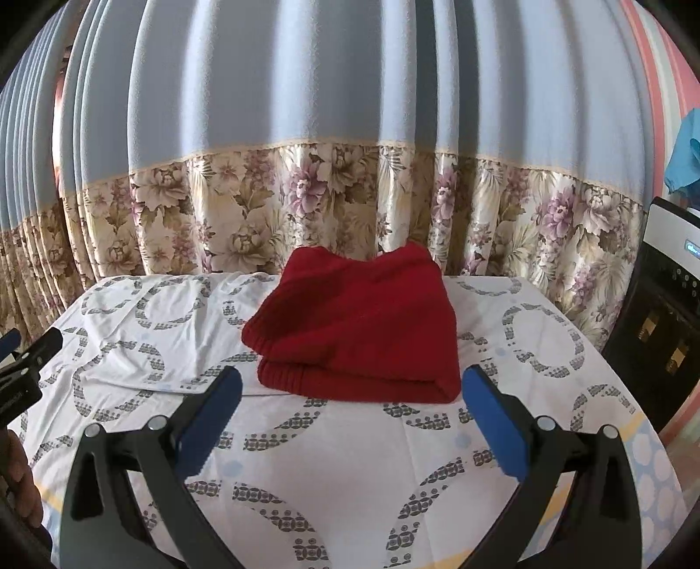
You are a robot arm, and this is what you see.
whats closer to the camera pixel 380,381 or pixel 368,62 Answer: pixel 380,381
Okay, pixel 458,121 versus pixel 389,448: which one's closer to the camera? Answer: pixel 389,448
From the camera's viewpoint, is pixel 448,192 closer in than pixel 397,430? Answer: no
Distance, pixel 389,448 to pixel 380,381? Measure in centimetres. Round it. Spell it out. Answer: seven centimetres
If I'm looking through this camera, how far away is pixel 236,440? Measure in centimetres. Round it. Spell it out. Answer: twenty centimetres
